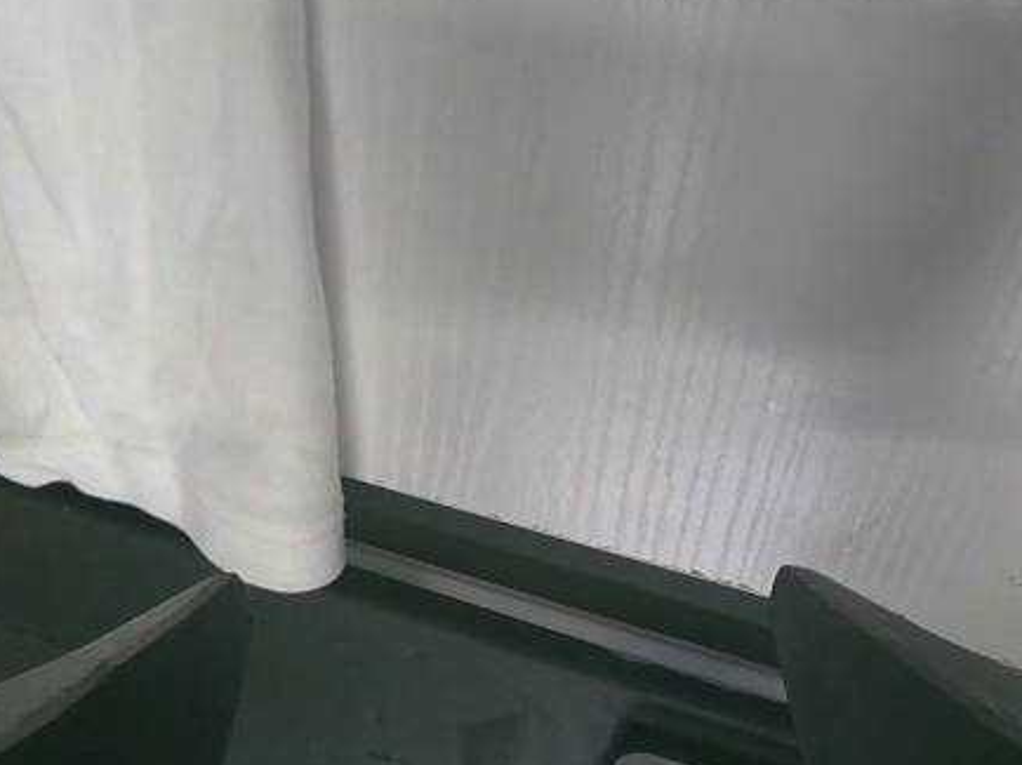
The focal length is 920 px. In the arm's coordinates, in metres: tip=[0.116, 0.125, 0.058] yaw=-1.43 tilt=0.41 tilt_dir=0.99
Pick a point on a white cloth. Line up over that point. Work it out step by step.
White cloth: at (38, 224)
Spot straight below the gripper: (586, 437)
Offset right in the image ≈ -0.124 m
Offset up in the image ≈ 0.033 m
Image right, in the arm's axes = (cos(yaw), sin(yaw)) = (cos(-1.43), sin(-1.43)) = (0.140, -0.990)
Image up, in the arm's axes = (-sin(yaw), cos(yaw)) = (0.990, 0.140)
Move = offset right × image right + offset up × image up = -0.124 × (0.140, -0.990) + 0.033 × (0.990, 0.140) = (0.015, 0.127) m
Target = tip + move = (0.116, 0.125) + (0.015, 0.127) = (0.131, 0.252) m
Length of the move = √(0.015² + 0.127²) = 0.128 m
Lined up already (within 0.02 m)? 0.128 ≥ 0.02, so no
